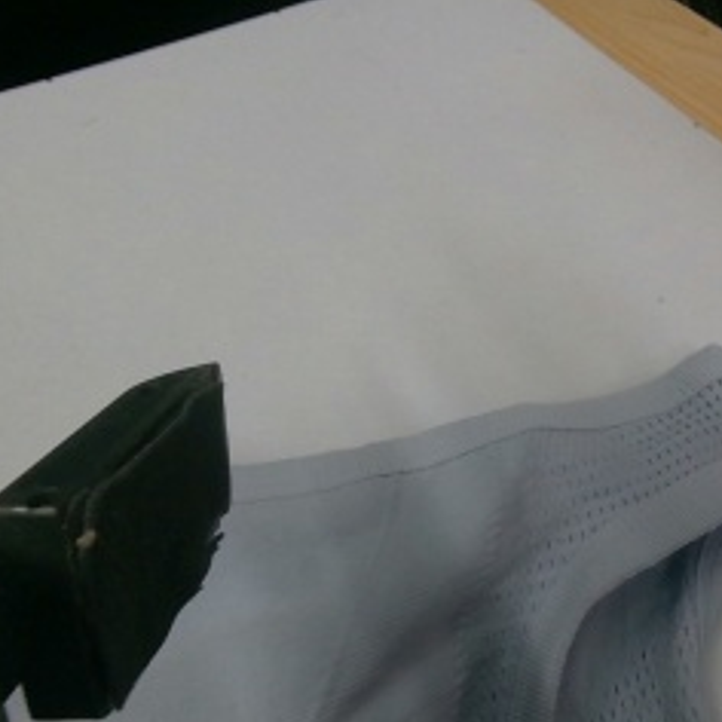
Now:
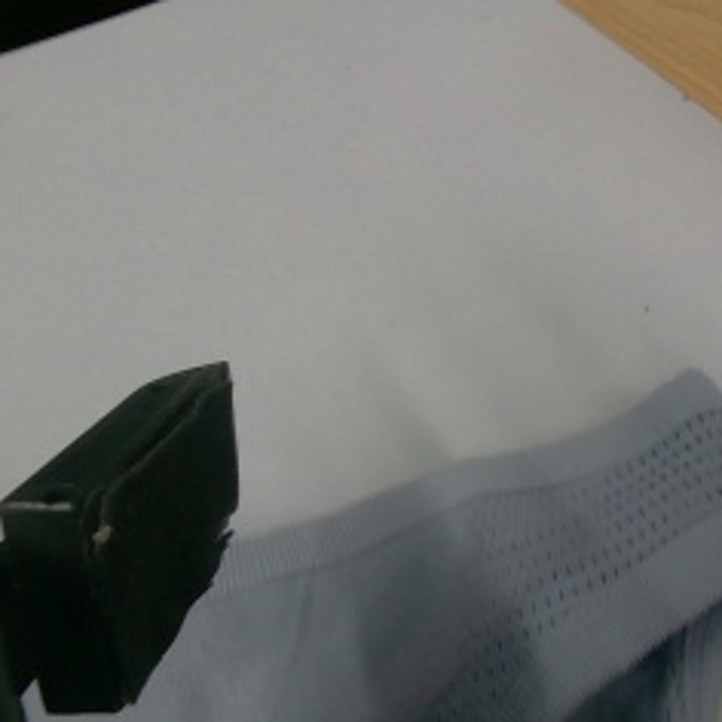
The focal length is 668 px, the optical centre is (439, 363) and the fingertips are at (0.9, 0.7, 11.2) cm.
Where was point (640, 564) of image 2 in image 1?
[666, 489]
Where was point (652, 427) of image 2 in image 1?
[678, 389]
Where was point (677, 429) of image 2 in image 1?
[700, 391]
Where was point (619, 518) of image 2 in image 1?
[650, 455]
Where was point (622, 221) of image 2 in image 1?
[640, 227]
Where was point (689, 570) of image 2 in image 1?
[709, 498]
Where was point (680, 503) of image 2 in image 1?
[701, 445]
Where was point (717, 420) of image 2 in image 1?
out of view
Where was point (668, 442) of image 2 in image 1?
[692, 400]
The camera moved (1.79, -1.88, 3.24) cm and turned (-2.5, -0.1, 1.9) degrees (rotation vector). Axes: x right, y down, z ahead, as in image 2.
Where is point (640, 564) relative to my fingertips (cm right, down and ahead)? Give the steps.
Same point in image 1: (666, 489)
Lens distortion: small
Corrected for the turn = (666, 489) rotated by (2.5, 0.1, -1.9) degrees = (669, 452)
Disparity in y = 452 - 564 = -112 px
Pixels from centre = 452 - 363 = 89 px
Depth = (focal length * move down - pixels from centre * move ahead) / disparity = (668 * (-1.88) - 89 * 3.24) / (-112) = (-1255.84 - 288.36) / (-112) = -1544.2 / (-112) = 13.8 cm
Right of the camera = (x - centre x) * depth / focal length = (640 - 439) * 13.8 / 668 = 4.2 cm
Down from the camera = (y - centre y) * depth / focal length = (564 - 363) * 13.8 / 668 = 4.2 cm
From the fingertips = (right, down, depth) - fingertips = (4.2, 4.2, 13.8) - (0.9, 0.7, 11.2) = (3.3, 3.5, 2.6) cm
Between the fingers? no
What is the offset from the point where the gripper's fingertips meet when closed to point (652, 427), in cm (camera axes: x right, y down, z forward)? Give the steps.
Same point in image 1: (678, 389)
Lens distortion: small
Corrected for the turn = (678, 389) rotated by (2.5, 0.1, -1.9) degrees = (679, 352)
Disparity in y = 352 - 427 = -75 px
Pixels from centre = 352 - 363 = -11 px
Depth = (focal length * move down - pixels from centre * move ahead) / disparity = (668 * (-1.88) - (-11) * 3.24) / (-75) = (-1255.84 - (-35.64)) / (-75) = -1220.2 / (-75) = 16.3 cm
Right of the camera = (x - centre x) * depth / focal length = (652 - 439) * 16.3 / 668 = 5.2 cm
Down from the camera = (y - centre y) * depth / focal length = (427 - 363) * 16.3 / 668 = 1.6 cm
From the fingertips = (right, down, depth) - fingertips = (5.2, 1.6, 16.3) - (0.9, 0.7, 11.2) = (4.3, 0.9, 5.1) cm
Between the fingers? no
